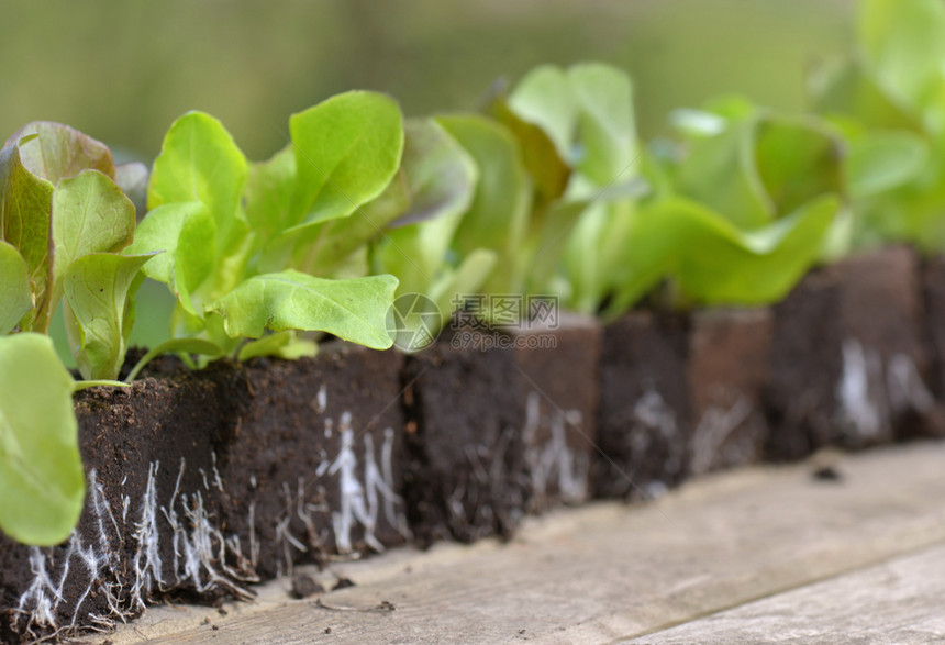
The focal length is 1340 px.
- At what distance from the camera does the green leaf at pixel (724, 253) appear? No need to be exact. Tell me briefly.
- 298 mm.
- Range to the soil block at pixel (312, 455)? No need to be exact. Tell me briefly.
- Roughly 253 mm.
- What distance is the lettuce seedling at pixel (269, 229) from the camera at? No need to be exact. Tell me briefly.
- Roughly 251 mm.
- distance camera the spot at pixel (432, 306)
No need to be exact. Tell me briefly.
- Looks like 267 mm.
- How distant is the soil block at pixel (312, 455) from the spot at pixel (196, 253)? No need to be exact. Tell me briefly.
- Around 45 mm.
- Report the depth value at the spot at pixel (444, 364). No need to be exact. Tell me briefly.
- Roughly 269 mm.
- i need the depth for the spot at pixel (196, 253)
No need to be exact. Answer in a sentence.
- I'd say 236 mm.
